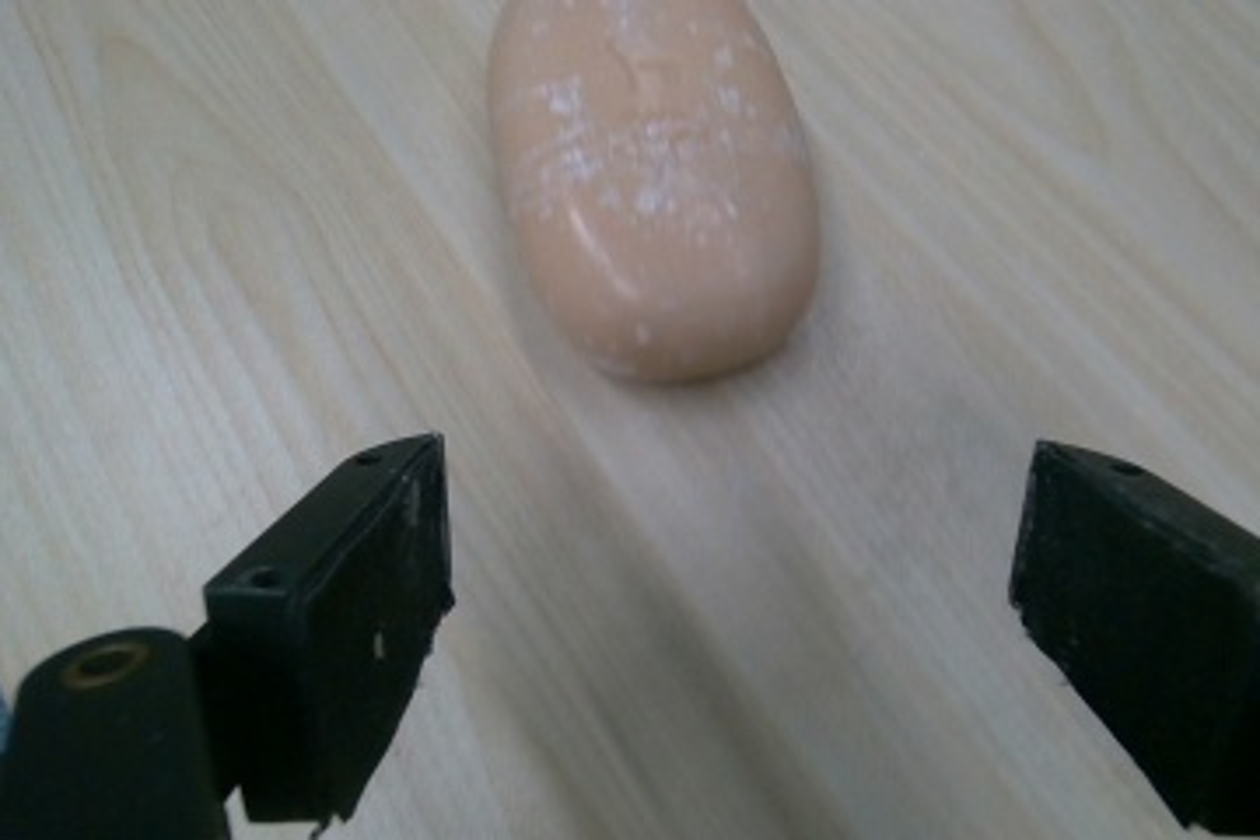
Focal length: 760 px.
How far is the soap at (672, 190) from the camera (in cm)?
13.7
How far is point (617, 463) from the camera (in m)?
0.144
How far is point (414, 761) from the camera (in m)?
0.129
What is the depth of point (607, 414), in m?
0.146
